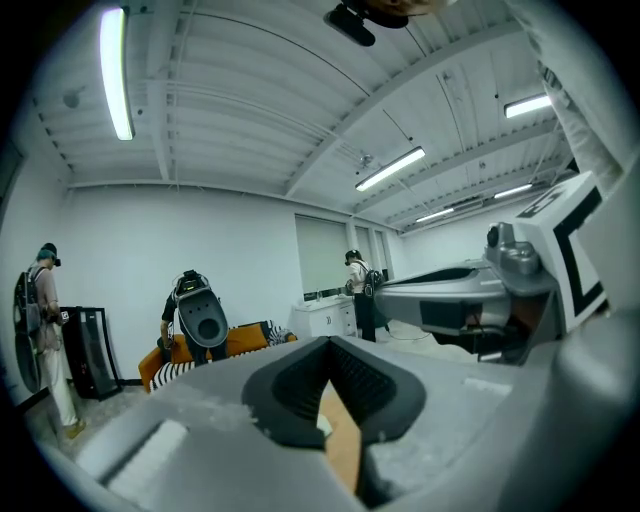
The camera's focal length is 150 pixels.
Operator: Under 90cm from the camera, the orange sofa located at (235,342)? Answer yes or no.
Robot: no
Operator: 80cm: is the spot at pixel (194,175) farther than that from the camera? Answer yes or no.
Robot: yes
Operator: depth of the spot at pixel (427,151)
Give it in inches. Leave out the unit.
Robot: 70.6
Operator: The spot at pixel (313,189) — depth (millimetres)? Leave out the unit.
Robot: 2657
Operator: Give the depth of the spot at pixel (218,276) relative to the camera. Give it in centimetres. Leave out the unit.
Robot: 177.9
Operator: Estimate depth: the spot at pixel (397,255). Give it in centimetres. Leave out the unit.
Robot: 472.7
